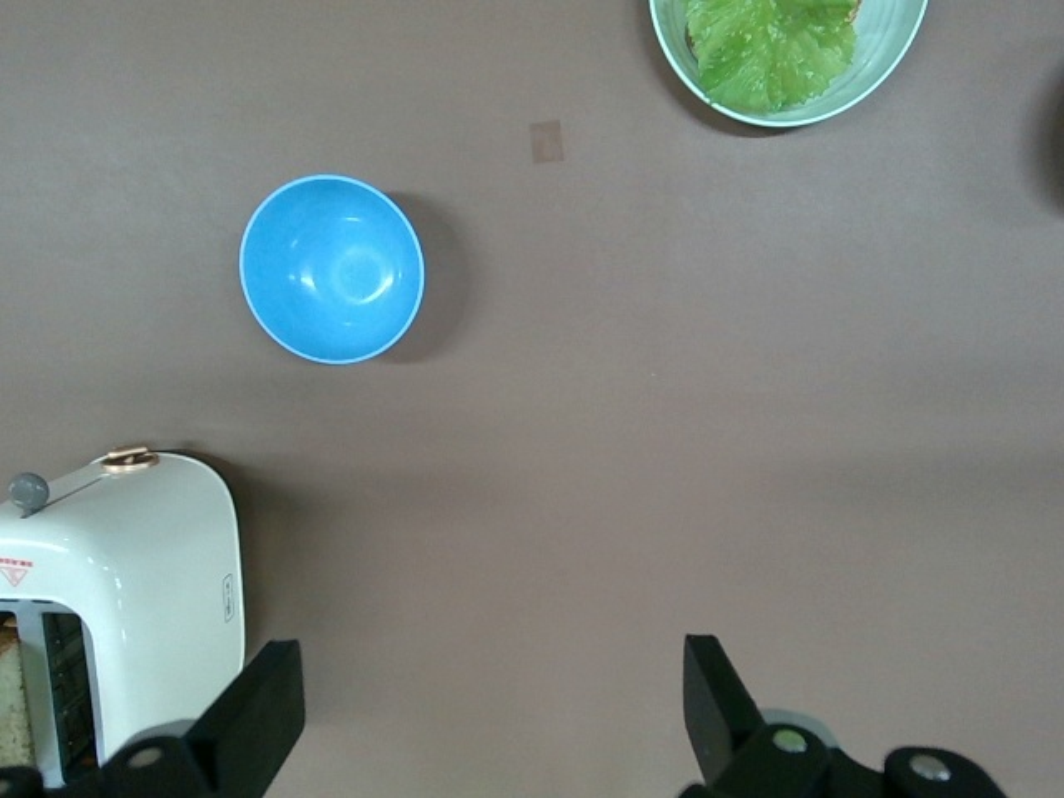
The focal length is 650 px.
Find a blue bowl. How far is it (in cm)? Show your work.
Position in the image: (330, 253)
Edge pixels: (289, 183), (374, 354)
Size in pixels = √((374 − 289)² + (354 − 183)²) = 191 px
Physical size ≈ 13.5 cm
Distance = focal length × physical size / size in pixels = 650 × 13.5 / 191 = 45.9 cm
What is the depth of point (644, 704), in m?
0.60
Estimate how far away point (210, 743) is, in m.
0.11
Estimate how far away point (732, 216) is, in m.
0.51
